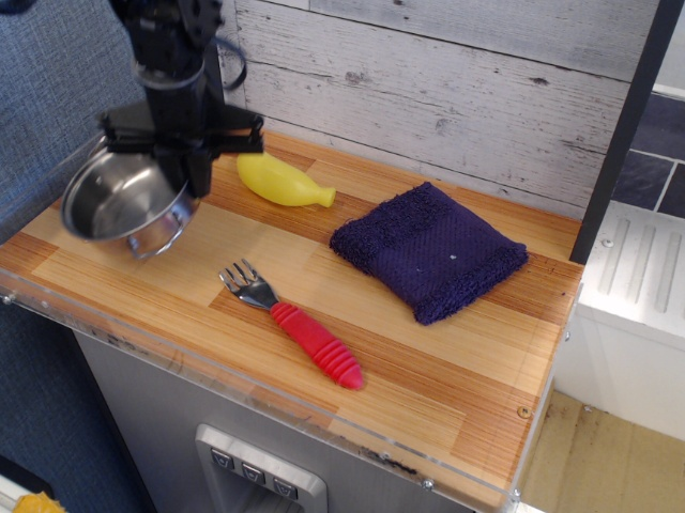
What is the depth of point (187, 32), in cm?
34.3
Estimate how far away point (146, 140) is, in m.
0.42
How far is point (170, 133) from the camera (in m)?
0.41
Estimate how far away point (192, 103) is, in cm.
38.7
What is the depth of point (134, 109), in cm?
41.4
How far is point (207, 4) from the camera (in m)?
0.35
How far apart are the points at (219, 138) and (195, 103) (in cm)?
4.3
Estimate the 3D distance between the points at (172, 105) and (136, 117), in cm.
3.7
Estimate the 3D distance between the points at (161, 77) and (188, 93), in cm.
1.9
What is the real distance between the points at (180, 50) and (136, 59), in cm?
3.0
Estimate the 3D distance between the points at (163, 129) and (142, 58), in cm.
5.3
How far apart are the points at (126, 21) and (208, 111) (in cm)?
8.4
